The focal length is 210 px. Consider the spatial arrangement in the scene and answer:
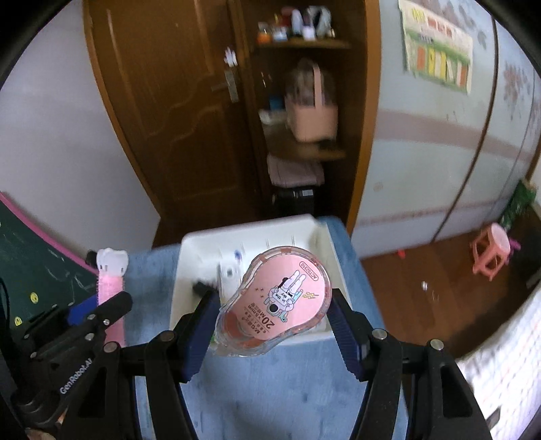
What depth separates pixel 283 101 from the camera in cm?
94.0

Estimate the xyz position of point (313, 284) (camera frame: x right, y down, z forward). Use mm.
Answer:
(21, 23, 105)

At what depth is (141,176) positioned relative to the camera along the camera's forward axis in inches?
47.49

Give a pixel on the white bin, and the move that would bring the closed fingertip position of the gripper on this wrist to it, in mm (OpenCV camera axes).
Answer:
[184,267], offset (-190, 23, 284)

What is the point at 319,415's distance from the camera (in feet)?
0.861

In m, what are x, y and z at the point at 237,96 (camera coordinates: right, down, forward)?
(-0.197, -0.774, 0.934)

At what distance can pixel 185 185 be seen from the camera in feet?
4.450

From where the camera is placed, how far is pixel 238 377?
32.3cm

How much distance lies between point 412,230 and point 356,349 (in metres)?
1.262

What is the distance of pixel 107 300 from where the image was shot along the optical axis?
0.394ft

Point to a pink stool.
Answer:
(492, 250)

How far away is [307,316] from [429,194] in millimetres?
1089

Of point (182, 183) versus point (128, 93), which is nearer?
point (128, 93)

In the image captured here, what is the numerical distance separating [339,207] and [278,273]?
88.7 cm

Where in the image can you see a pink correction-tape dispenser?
(280,301)

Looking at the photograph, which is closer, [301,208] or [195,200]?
[301,208]

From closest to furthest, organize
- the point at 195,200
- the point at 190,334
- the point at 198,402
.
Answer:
the point at 190,334 < the point at 198,402 < the point at 195,200

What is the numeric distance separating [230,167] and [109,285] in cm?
127.7

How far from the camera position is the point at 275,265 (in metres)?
0.108

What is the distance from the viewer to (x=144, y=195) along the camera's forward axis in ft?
4.237
